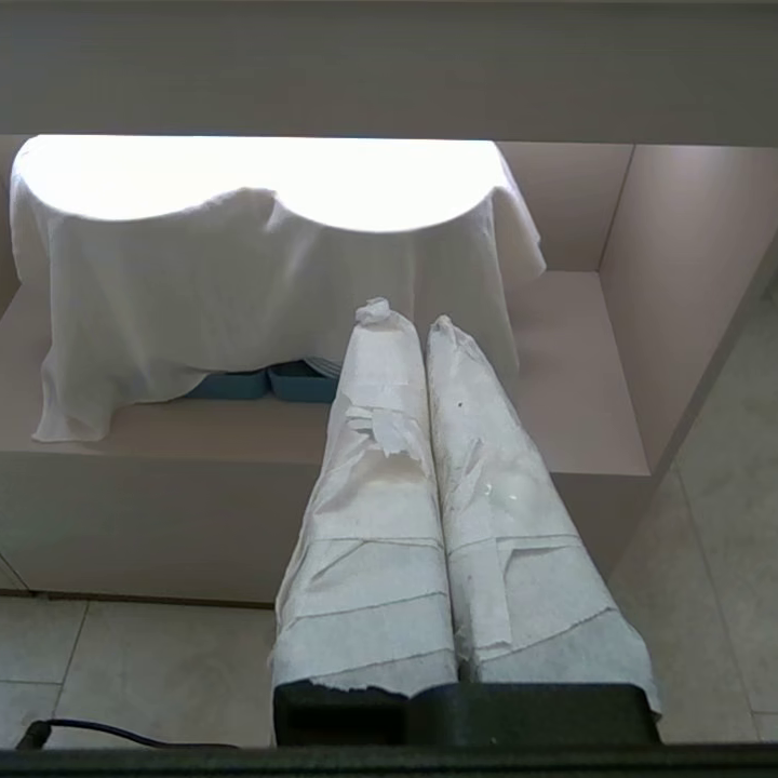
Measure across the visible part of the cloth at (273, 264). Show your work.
Actual size ≈ 51.8 cm
Edges: (45, 290), (537, 234)
Size in pixels = √((537 − 45)² + (290 − 234)²) = 495 px
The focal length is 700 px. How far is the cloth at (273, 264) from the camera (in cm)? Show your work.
Distance = focal length × actual size / size in pixels = 700 × 51.8 / 495 = 73.3 cm
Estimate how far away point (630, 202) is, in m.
0.852
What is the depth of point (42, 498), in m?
0.866
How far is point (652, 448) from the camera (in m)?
0.757
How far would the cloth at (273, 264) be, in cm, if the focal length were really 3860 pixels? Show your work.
Distance = focal length × actual size / size in pixels = 3860 × 51.8 / 495 = 403.9 cm
